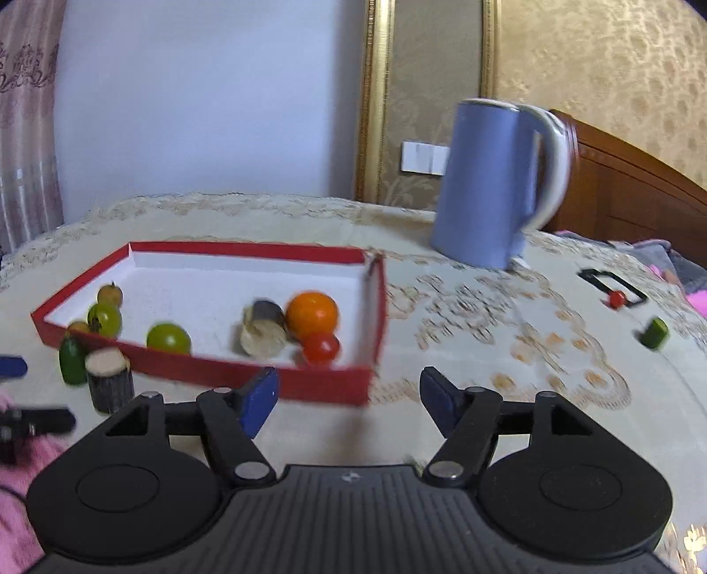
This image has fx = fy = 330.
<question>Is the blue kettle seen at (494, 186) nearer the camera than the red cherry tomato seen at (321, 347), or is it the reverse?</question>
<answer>The red cherry tomato</answer>
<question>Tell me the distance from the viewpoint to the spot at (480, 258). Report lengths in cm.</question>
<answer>42.0 cm</answer>
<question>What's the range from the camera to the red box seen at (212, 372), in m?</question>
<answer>0.188 m</answer>
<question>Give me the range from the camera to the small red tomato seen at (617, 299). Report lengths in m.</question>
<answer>0.330 m</answer>
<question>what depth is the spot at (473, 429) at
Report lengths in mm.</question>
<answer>70 mm</answer>
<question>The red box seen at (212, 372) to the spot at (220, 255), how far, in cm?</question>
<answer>19.9 cm</answer>
